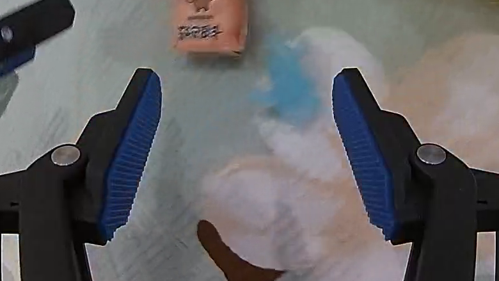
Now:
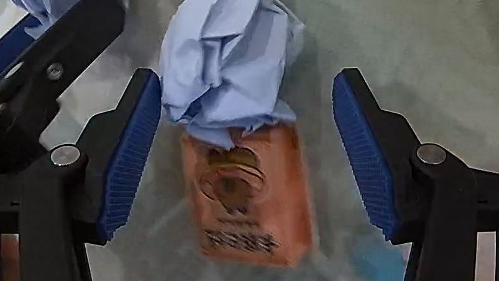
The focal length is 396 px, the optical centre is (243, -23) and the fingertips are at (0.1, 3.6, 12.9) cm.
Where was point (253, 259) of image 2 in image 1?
[205, 45]
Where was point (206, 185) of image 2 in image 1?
out of view
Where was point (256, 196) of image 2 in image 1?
out of view
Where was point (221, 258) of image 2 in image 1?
[185, 47]
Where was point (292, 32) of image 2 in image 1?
out of view
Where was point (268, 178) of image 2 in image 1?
out of view
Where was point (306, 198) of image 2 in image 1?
[244, 10]
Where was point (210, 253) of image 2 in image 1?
[179, 44]
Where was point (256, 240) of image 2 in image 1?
[209, 30]
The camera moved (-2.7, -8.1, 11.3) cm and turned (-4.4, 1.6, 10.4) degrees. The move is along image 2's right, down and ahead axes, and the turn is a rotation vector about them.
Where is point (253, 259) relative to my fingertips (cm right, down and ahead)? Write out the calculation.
Same point in image 1: (205, 45)
Lens distortion: too large to triangulate
Estimated depth ≈ 12.3 cm
Right of the camera ≈ 0.4 cm
Down from the camera ≈ 10.8 cm
Offset = (right, down, depth) - fingertips = (0.4, 10.8, 12.3) - (0.1, 3.6, 12.9) = (0.3, 7.2, -0.6) cm
Is that point where the fingertips would close? no
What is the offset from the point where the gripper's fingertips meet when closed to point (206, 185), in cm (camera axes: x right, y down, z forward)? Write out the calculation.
Same point in image 1: out of view, so can't triangulate
Estimated depth ≈ 13.5 cm
Right of the camera ≈ -1.4 cm
Down from the camera ≈ 7.9 cm
Offset = (right, down, depth) - fingertips = (-1.4, 7.9, 13.5) - (0.1, 3.6, 12.9) = (-1.5, 4.3, 0.6) cm
Is that point where the fingertips would close? no
